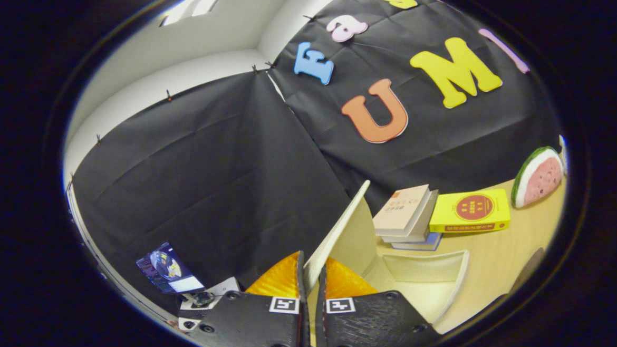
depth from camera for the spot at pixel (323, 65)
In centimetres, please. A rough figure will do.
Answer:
81 cm
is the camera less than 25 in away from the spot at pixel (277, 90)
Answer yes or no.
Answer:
no
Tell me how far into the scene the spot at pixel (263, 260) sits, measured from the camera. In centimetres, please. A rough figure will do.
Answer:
86 cm
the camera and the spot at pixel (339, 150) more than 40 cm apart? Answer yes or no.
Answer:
yes
